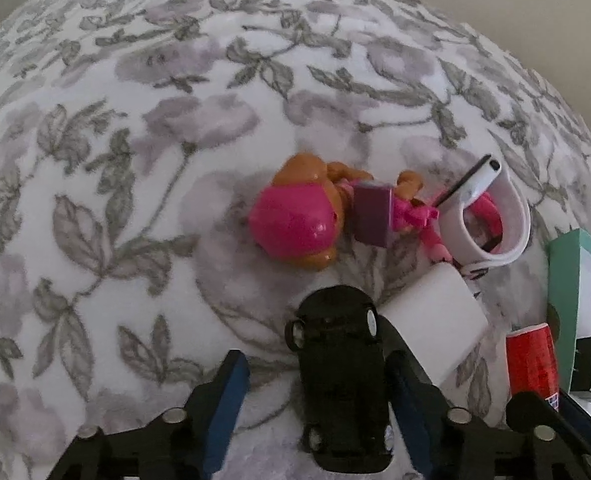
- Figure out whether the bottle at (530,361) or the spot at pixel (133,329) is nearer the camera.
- The bottle at (530,361)
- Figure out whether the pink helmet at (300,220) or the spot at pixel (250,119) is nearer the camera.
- The pink helmet at (300,220)
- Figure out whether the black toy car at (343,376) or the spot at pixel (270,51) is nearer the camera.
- The black toy car at (343,376)
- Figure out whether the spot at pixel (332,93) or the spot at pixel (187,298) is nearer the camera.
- The spot at pixel (187,298)
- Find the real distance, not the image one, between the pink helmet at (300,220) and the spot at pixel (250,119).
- Approx. 87 mm
